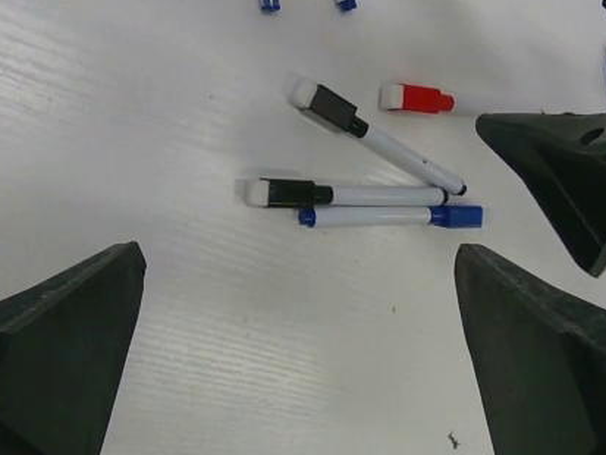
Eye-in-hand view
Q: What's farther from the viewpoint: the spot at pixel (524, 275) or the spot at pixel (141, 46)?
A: The spot at pixel (141, 46)
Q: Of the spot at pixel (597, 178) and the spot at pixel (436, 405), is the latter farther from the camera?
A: Yep
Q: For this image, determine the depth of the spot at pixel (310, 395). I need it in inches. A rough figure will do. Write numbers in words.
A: Eleven inches
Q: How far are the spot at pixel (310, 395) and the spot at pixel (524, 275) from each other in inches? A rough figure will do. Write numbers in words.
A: Seven inches
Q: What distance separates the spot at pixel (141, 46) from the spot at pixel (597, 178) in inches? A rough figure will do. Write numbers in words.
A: Seven inches
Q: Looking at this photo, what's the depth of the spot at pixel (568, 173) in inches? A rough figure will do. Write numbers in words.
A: Eight inches
